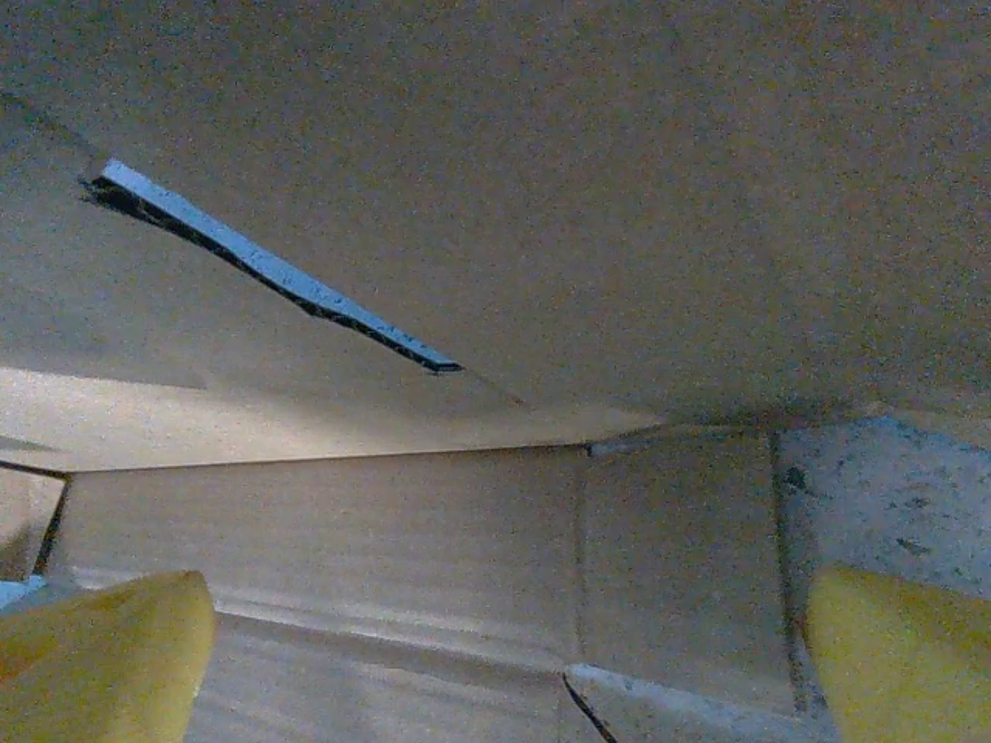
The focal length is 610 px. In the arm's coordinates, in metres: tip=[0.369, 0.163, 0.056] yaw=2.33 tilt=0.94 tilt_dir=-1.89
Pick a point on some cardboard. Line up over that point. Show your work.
Cardboard: at (387, 542)
Going straight down, the gripper lands at: (621, 597)
Gap right in the picture ~ -0.068 m
Gap up in the picture ~ 0.014 m
Picture right, in the arm's axes = (cos(yaw), sin(yaw)) = (cos(2.33), sin(2.33)) = (-0.688, 0.725)
Picture up, in the arm's axes = (-sin(yaw), cos(yaw)) = (-0.725, -0.688)
Move = gap right * picture right + gap up * picture up = -0.068 * (-0.688, 0.725) + 0.014 * (-0.725, -0.688) = (0.037, -0.059) m
New position = tip + move = (0.369, 0.163) + (0.037, -0.059) = (0.406, 0.104) m
Length of the move = sqrt(0.037**2 + (-0.059)**2) = 0.070 m
Lined up before the move (within 0.02 m)? 0.070 >= 0.02, so no
